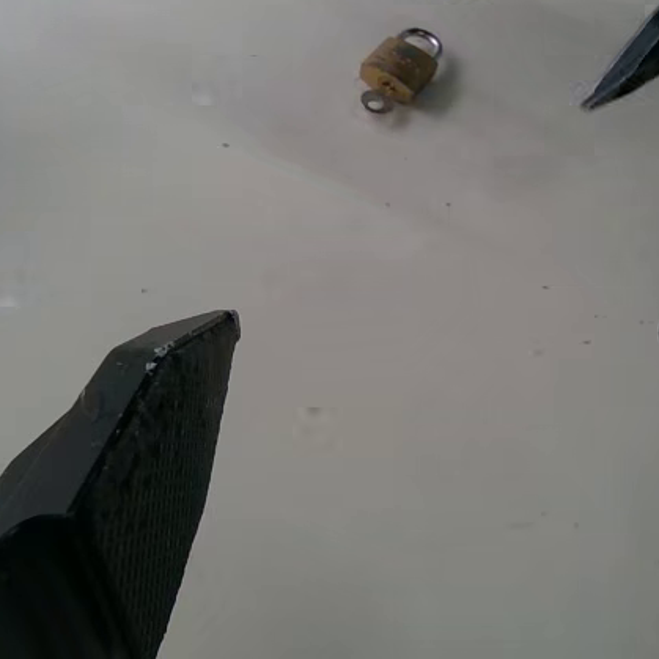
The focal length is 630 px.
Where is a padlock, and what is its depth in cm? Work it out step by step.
Location: (398, 65)
Edge pixels: (376, 48), (419, 91)
Size in pixels = sqrt((419 - 376)^2 + (91 - 48)^2) = 61 px
True size: about 2.3 cm
Distance = focal length * true size / size in pixels = 630 * 2.3 / 61 = 23.8 cm
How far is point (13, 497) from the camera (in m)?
0.058
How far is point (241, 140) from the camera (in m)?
0.203
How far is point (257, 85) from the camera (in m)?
0.218
